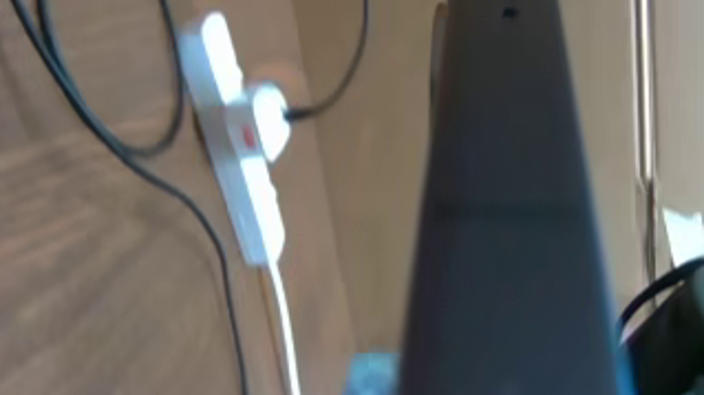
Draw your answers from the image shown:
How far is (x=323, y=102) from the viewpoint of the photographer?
3.199 feet

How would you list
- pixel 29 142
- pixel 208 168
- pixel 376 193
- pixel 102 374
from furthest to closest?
pixel 376 193
pixel 208 168
pixel 102 374
pixel 29 142

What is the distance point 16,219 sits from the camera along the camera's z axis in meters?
0.34

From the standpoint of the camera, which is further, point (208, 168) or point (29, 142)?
point (208, 168)

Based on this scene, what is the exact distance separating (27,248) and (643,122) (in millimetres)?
804

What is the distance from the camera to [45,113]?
1.246 ft

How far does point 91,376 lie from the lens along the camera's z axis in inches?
15.01

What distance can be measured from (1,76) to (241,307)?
0.31 m

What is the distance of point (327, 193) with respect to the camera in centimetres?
100.4

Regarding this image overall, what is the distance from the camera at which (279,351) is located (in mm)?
690

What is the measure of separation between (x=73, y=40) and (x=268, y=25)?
1.379ft

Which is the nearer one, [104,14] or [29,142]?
[29,142]

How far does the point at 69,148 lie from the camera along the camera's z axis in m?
0.39

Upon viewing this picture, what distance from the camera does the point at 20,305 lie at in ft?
1.10

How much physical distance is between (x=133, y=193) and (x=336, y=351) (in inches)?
20.94

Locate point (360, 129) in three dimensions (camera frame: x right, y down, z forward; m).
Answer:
(0.015, -0.091, 0.985)

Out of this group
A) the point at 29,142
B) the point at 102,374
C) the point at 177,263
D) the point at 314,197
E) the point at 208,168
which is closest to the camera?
the point at 29,142

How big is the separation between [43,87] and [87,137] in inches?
1.57

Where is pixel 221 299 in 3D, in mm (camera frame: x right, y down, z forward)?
(-100, 80, 572)

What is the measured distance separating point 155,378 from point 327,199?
57.0 centimetres

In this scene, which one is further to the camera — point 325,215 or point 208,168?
point 325,215

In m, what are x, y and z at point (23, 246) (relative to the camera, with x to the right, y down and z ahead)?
(-0.148, 0.023, 0.345)

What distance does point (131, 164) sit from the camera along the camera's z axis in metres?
0.45
